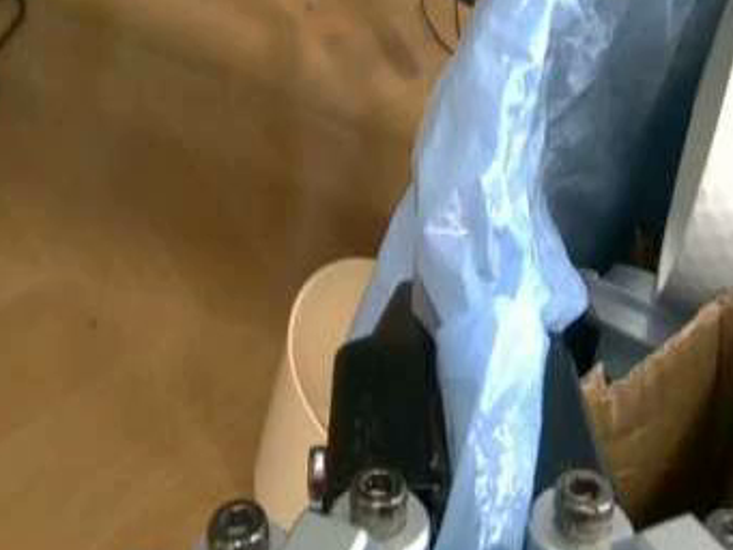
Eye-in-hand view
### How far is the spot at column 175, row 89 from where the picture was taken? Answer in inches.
47.2 in.

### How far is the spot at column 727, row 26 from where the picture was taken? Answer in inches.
4.8 in.

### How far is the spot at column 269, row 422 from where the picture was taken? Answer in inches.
31.9 in.

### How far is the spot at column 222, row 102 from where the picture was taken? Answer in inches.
48.4 in.

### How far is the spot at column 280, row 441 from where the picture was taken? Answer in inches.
29.8 in.

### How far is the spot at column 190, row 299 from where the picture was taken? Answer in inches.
39.6 in.

